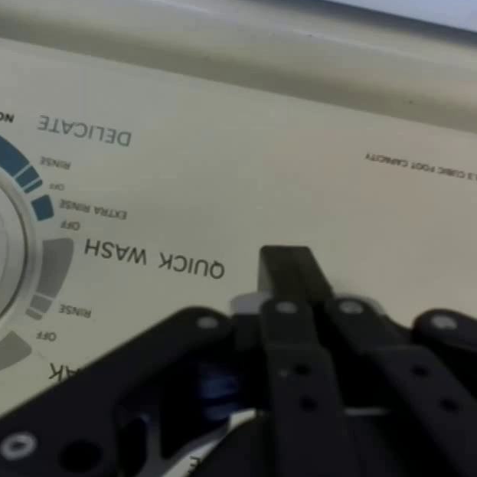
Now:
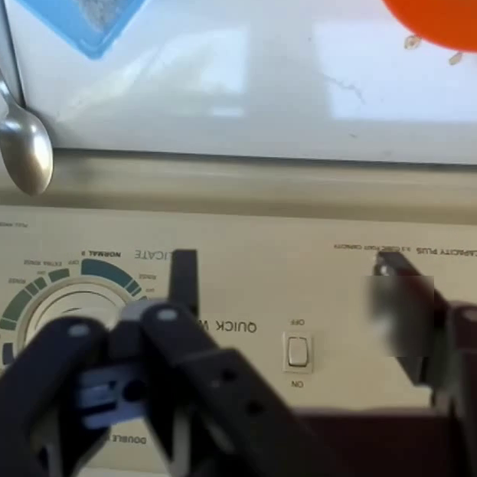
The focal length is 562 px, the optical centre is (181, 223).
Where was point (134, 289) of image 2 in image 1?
[30, 180]
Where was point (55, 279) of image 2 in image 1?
out of view
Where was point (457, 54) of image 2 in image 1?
out of view
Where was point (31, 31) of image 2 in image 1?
out of view
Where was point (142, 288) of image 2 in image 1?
[44, 181]
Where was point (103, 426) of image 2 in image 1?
on the gripper
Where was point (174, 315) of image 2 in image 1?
on the gripper
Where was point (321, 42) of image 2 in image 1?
out of view
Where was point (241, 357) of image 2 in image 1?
on the gripper
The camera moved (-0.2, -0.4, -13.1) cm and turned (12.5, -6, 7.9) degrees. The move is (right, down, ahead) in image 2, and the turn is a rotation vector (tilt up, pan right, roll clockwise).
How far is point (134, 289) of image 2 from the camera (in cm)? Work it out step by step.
In image 1: (30, 180)
Lens distortion: small
Without the rotation = (30, 180) rotated by (-12.5, 6, -7.9) degrees = (94, 320)
Disparity in x = 94 − 134 = -40 px
Pixels from centre = 94 − 181 = -87 px
Depth = (focal length × move right − pixels from centre × move ahead) / disparity = (562 × (-0.2) − (-87) × (-13.1)) / (-40) = (-112.4 − 1139.7) / (-40) = -1252.1 / (-40) = 31.3 cm
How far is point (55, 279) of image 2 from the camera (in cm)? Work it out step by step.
In image 1: out of view, so can't triangulate
Depth by eye ≈ 32.7 cm
